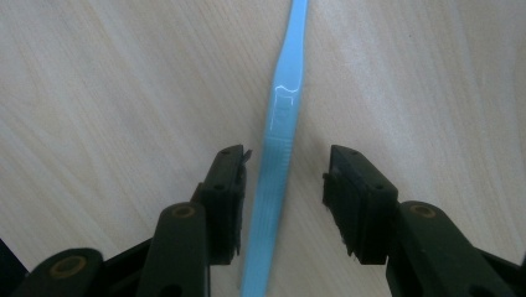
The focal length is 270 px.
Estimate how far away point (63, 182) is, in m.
0.128
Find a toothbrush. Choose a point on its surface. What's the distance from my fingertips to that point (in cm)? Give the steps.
Where the fingertips would meet: at (283, 169), depth ~ 11.2 cm
Toothbrush: at (285, 92), depth ~ 11.0 cm
Forward = object depth - fingertip depth = 11.0 - 11.2 = -0.2 cm
Right of the fingertips ~ 0.1 cm
Down from the fingertips ~ -3.2 cm
Total distance = sqrt(forward**2 + right**2 + down**2) = sqrt((-0.2)**2 + 0.1**2 + (-3.2)**2) = 3.2 cm
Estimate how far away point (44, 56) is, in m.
0.113
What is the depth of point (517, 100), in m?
0.110
